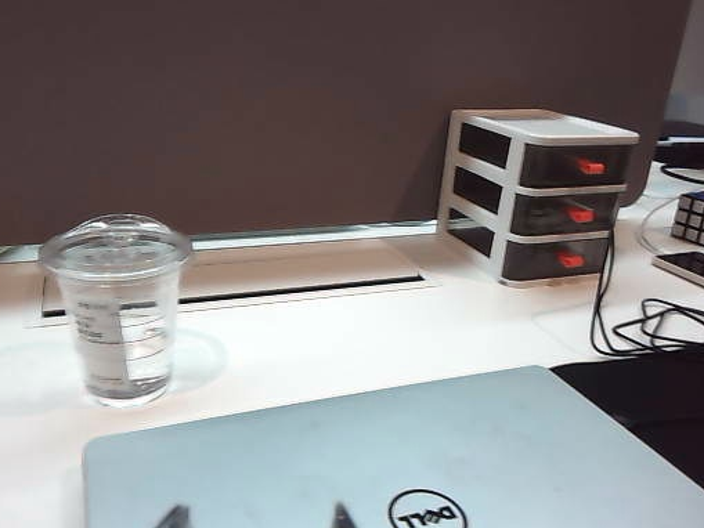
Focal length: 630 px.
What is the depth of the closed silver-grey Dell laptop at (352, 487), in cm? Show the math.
True size ≈ 33.3 cm
Opposite edges: (85, 487), (699, 487)
Apparent size = 699 − 85 = 614 px
Distance = focal length × true size / apparent size = 630 × 33.3 / 614 = 34.2 cm
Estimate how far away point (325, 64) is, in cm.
65.4
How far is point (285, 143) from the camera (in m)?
0.676
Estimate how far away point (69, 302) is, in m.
0.392
